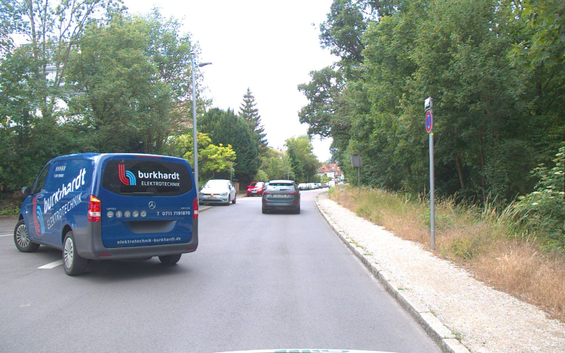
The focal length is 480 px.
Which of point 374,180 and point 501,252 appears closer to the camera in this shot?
point 501,252

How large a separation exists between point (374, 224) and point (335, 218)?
2.85 metres

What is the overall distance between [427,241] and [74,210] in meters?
7.13

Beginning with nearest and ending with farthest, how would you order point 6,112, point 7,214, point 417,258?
point 417,258
point 6,112
point 7,214

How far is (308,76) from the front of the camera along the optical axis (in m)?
69.9

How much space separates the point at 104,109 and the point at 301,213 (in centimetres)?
1040

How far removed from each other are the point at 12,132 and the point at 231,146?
29292 millimetres

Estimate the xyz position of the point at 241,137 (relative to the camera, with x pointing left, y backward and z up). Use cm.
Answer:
(489, -5060, 365)

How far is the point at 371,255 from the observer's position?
884 centimetres

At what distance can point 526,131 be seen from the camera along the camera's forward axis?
1564cm

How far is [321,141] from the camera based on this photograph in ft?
246

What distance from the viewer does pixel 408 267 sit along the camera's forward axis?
7.69 m

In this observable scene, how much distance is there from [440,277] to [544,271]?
4.56 feet

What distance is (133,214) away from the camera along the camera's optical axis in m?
6.95

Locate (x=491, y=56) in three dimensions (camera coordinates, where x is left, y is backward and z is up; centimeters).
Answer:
(-586, -1362, 319)

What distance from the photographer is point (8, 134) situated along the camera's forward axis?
17.0m

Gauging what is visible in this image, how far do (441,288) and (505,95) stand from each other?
8.13 m

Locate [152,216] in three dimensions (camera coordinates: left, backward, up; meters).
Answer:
(2.02, -7.13, -0.61)

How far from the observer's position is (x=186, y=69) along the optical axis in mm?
25388

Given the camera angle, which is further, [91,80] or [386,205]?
[91,80]

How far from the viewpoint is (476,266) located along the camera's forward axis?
298 inches

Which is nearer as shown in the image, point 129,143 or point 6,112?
point 6,112

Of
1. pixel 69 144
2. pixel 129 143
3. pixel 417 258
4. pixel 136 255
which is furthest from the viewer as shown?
pixel 129 143
